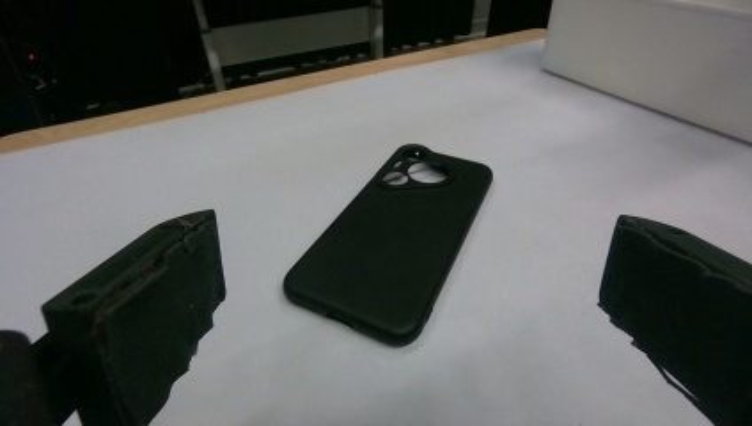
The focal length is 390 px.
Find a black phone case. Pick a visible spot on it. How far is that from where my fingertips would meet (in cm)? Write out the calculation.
Where the fingertips would meet: at (411, 235), depth ≈ 11.2 cm
Black phone case: at (366, 277), depth ≈ 20.1 cm
Forward = object depth − fingertip depth = 20.1 − 11.2 = 8.9 cm
Right of the fingertips ≈ -1.5 cm
Down from the fingertips ≈ 2.7 cm
Distance = √(forward² + right² + down²) = √(8.9² + (-1.5)² + 2.7²) = 9.4 cm
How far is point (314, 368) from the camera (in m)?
0.173
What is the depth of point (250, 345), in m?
0.182
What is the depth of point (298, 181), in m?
0.286
